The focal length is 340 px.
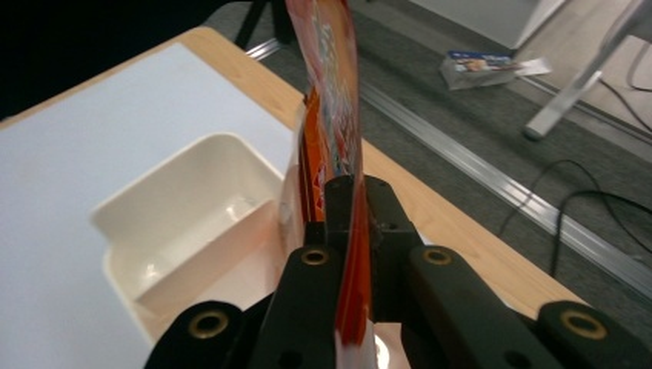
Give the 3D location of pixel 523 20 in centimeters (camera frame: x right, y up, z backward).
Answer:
(78.2, 64.5, -130.9)

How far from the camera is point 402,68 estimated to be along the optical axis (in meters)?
1.447

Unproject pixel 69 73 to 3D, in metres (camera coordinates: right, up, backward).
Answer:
(-0.789, 0.343, -1.024)

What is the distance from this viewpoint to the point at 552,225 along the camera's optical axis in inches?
42.09

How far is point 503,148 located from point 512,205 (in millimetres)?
238

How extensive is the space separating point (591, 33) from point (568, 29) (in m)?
0.106

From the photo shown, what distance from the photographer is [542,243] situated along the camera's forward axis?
1037 mm

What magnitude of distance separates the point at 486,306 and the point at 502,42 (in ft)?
5.466

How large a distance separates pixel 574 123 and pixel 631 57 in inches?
21.05

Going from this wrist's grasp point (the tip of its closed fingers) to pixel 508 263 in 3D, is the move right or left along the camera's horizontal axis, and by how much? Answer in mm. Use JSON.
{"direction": "right", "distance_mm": 173}

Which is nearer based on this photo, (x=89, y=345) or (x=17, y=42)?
(x=89, y=345)

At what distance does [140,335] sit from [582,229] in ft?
4.106

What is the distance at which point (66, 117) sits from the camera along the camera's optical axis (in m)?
0.404

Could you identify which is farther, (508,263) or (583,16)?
(583,16)

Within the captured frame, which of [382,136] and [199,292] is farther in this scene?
[382,136]

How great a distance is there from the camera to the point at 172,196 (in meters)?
0.281

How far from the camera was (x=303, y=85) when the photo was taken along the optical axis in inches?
54.24

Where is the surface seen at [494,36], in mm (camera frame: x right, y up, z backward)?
(724, 635, -1423)

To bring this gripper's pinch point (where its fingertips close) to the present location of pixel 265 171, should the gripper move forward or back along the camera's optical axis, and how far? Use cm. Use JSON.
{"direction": "forward", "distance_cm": 15.9}

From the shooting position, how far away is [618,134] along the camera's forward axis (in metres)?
1.268

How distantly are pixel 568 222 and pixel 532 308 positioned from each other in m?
0.974

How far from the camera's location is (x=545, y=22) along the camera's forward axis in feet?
5.059

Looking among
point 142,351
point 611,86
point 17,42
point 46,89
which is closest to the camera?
point 142,351

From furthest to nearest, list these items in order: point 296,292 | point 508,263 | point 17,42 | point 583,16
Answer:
point 583,16 → point 17,42 → point 508,263 → point 296,292

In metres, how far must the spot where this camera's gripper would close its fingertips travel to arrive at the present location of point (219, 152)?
0.204

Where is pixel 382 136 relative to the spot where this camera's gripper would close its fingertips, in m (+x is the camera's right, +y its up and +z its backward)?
(0.204, 0.187, -1.145)

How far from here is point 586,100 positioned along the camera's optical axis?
53.02 inches
